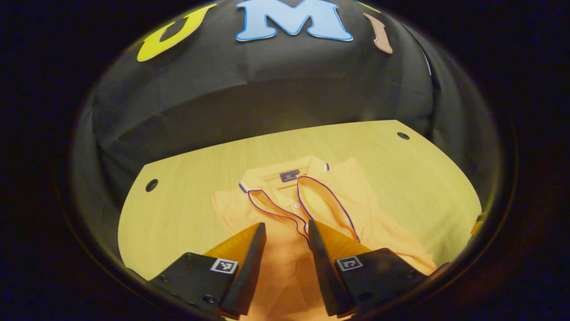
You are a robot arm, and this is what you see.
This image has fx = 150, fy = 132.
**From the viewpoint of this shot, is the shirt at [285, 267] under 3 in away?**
No.

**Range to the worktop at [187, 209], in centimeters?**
Around 22.2 cm.

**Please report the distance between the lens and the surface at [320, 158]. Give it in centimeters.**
Around 32.0 cm.

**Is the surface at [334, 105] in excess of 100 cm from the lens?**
No.

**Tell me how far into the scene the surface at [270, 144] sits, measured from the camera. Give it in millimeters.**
Around 390 mm.

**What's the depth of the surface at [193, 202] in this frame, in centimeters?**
Around 23.7 cm.

